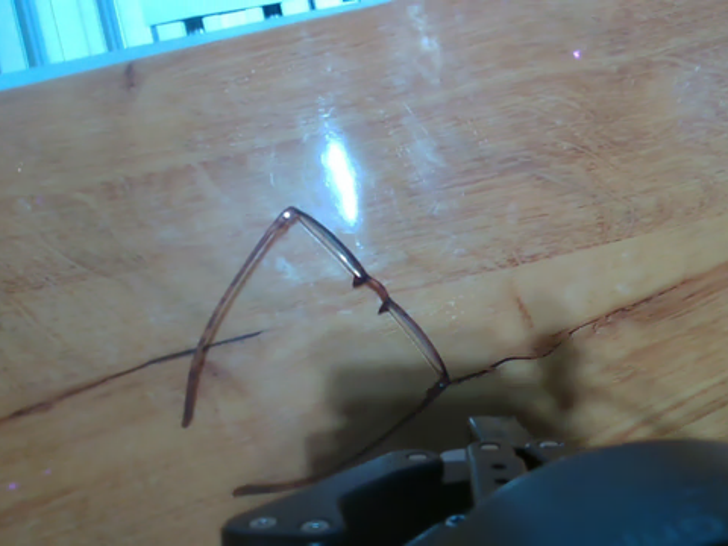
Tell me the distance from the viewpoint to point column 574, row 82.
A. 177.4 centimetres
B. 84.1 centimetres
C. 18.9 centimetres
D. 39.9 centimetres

D

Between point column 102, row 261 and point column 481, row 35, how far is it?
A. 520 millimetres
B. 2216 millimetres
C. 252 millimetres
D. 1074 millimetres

C

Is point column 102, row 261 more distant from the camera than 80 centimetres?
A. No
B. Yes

A

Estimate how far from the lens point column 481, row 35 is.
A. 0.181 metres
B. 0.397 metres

B

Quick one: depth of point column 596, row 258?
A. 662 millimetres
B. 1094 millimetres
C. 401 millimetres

C

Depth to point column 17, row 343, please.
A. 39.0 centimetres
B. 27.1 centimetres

A

